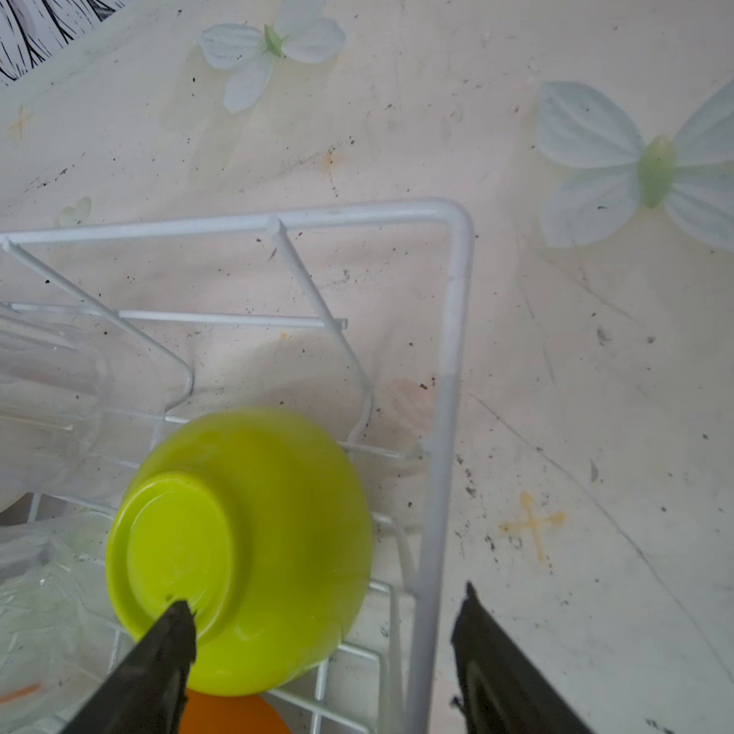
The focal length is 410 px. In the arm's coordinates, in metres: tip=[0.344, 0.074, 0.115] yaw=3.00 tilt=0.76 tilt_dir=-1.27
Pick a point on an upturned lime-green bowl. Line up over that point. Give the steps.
Upturned lime-green bowl: pixel (255, 507)
Going straight down, the gripper lands at: (403, 550)
Error right in the image: about -0.033 m
Error up in the image: about 0.022 m
Image right, in the arm's axes = (cos(yaw), sin(yaw)) = (cos(3.00), sin(3.00)) = (-0.990, 0.141)
Image up, in the arm's axes = (-sin(yaw), cos(yaw)) = (-0.141, -0.990)
Move = error right * image right + error up * image up = -0.033 * (-0.990, 0.141) + 0.022 * (-0.141, -0.990) = (0.030, -0.026) m
Goal = tip + move = (0.344, 0.074) + (0.030, -0.026) = (0.374, 0.048) m
Length of the move = sqrt(0.030^2 + (-0.026)^2) = 0.040 m
Lined up already (within 0.02 m)? 0.040 >= 0.02, so no
